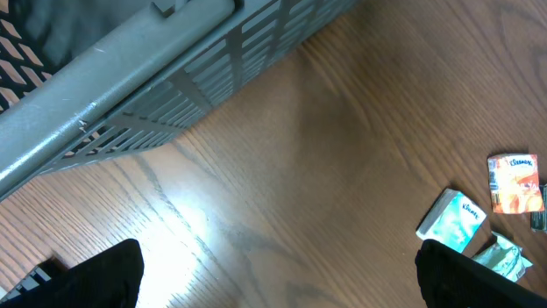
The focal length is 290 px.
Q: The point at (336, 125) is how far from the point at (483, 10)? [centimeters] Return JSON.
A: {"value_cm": 26.2}
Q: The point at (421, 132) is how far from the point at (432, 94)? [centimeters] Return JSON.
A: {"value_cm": 5.3}
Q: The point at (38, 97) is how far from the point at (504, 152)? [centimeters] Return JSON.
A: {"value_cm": 48.6}
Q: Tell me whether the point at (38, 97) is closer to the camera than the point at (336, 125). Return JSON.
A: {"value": true}
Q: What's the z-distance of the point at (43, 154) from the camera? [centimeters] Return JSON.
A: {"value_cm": 8.2}
